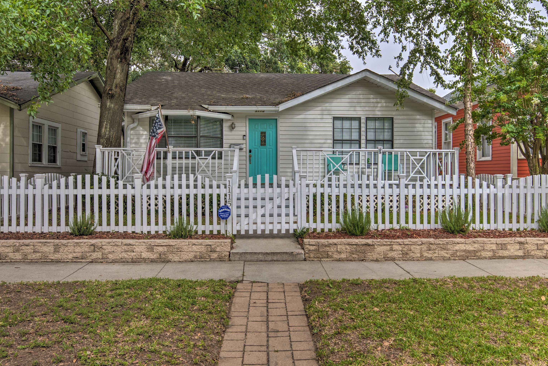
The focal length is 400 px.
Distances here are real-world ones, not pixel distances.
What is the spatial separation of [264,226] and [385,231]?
7.67 feet

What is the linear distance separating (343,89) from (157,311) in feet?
37.3

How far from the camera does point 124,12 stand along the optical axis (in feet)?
40.2

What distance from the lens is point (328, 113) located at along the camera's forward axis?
1392 cm

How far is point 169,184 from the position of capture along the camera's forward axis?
7.50 metres

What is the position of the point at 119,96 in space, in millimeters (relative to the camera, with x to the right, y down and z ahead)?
(-4741, -2652, 12215)

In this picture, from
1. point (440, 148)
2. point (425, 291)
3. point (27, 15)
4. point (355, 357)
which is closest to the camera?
point (355, 357)

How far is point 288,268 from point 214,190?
84.7 inches

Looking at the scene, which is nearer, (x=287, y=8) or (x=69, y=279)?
(x=69, y=279)

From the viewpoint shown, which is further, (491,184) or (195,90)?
(195,90)

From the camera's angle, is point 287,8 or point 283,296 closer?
point 283,296

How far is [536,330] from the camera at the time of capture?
12.0ft

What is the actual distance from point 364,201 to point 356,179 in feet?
1.56

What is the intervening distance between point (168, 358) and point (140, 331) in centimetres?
56

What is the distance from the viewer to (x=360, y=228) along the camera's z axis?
286 inches

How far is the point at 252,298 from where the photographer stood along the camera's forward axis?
4838 mm

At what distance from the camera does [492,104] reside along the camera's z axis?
430 inches

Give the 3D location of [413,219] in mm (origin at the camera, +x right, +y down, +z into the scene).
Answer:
(3058, 795, 8653)

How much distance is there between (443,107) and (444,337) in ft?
36.7

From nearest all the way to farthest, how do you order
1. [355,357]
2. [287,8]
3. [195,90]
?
[355,357] → [287,8] → [195,90]

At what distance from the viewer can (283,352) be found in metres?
3.44

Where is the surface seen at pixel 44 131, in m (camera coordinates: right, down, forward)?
(-8.47, -1.89, 14.78)

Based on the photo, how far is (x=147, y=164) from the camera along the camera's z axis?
975 cm
